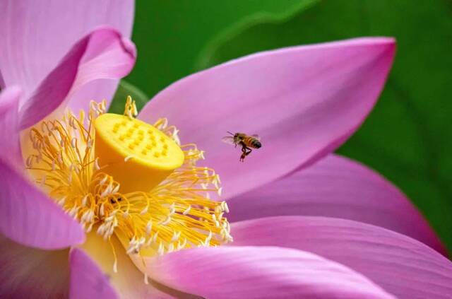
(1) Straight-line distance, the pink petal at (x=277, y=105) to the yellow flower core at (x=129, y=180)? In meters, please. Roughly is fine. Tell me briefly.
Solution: I'd say 0.06 m.
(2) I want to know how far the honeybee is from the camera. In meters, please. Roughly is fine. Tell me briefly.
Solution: Close to 0.35 m.
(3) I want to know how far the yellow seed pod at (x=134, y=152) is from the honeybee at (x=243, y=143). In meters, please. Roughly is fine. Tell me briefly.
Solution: Around 0.04 m.
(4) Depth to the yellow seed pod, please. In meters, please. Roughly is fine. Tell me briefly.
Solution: It's roughly 0.32 m from the lens.
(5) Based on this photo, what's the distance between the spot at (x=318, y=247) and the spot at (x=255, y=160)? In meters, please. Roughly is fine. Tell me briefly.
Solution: They're about 0.04 m apart.
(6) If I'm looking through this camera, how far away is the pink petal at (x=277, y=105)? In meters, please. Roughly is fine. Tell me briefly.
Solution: Estimated at 0.36 m.
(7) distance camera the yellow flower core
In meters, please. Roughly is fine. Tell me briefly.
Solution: It's roughly 0.33 m from the lens.
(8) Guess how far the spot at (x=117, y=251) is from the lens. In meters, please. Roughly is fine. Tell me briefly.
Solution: Roughly 0.32 m from the viewpoint.
